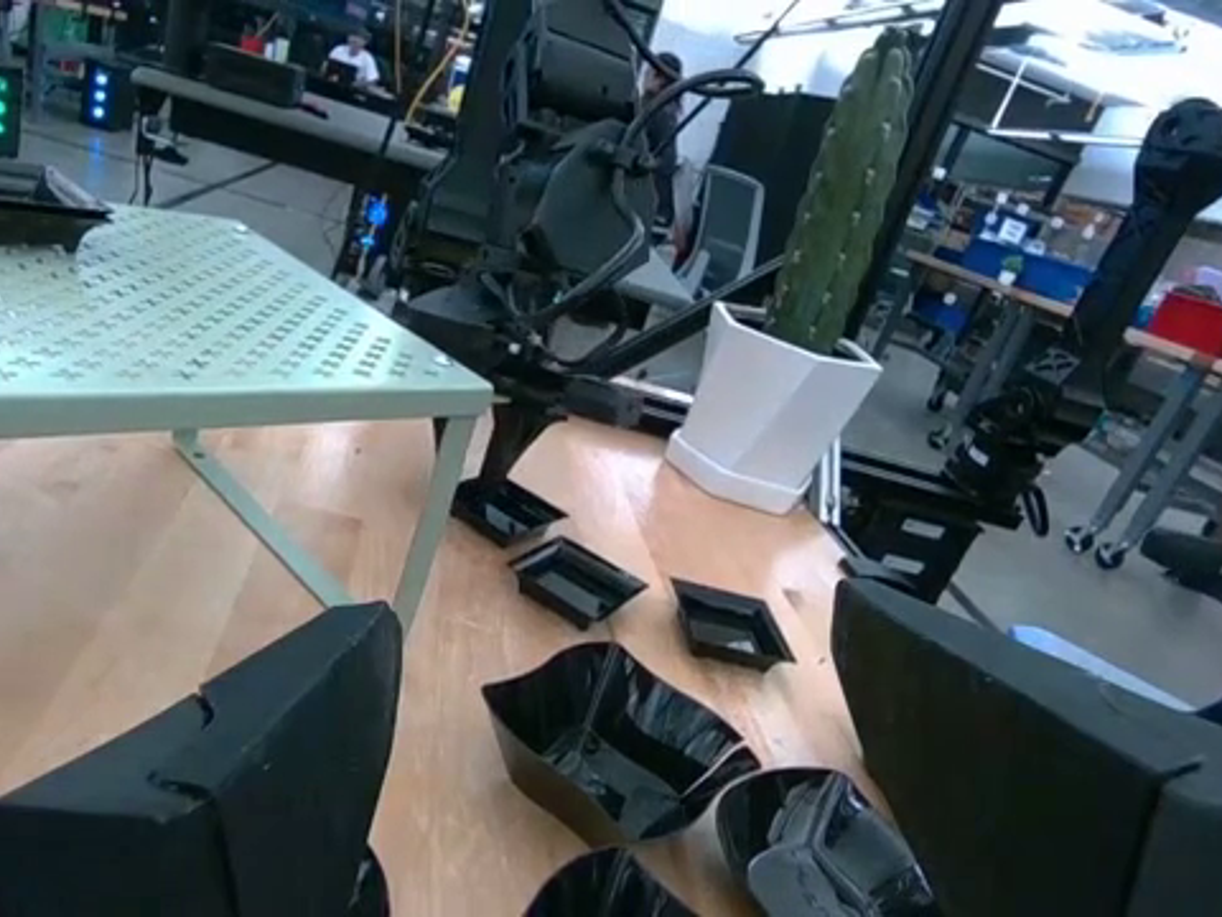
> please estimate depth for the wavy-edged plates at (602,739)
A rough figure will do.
around 36 centimetres
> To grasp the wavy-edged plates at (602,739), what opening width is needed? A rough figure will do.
around 9 centimetres
